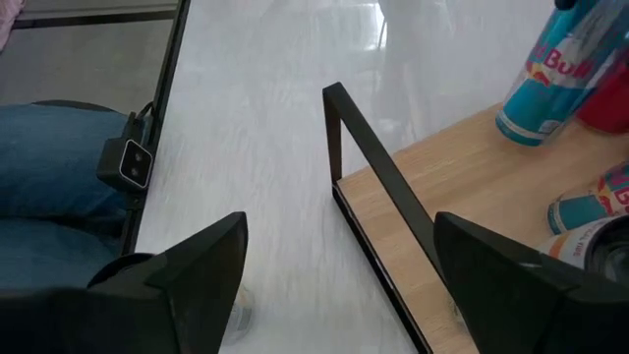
The forward offset of the long light-wood shelf board seen at <482, 177> from the gripper's fingertips along the gripper's axis is seven inches.
The in-plane displacement between the gripper axis and the can seen at <571, 58> amounts to six inches to the right and two inches up.
Laterally, the long light-wood shelf board seen at <482, 177> lies away from the gripper tips by six inches to the right.
The can seen at <571, 58> lies ahead of the gripper tips, along the gripper axis, by five inches.
